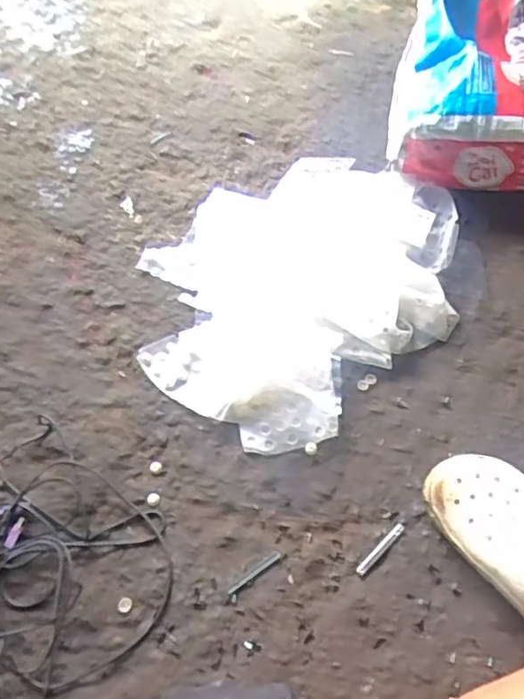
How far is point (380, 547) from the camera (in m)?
0.657
